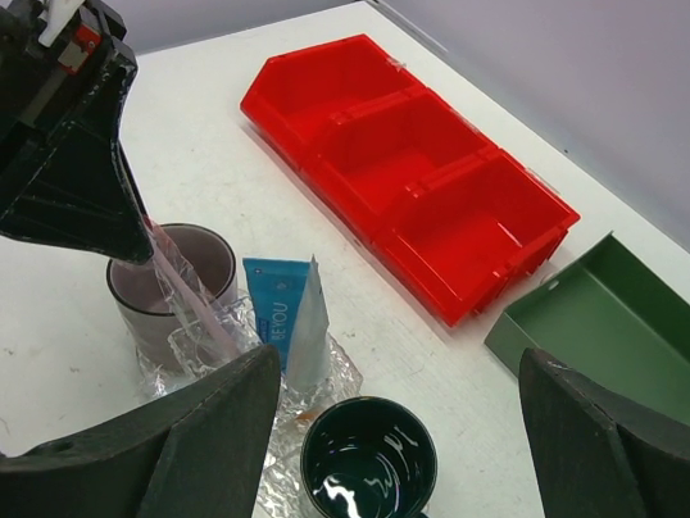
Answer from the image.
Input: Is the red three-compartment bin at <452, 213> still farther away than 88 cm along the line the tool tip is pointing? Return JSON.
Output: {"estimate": false}
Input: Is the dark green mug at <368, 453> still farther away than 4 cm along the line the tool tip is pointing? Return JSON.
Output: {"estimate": true}
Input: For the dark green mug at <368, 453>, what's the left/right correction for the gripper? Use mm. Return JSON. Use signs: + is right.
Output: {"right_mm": -28}
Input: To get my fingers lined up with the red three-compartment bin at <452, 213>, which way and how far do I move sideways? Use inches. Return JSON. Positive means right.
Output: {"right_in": 2.1}
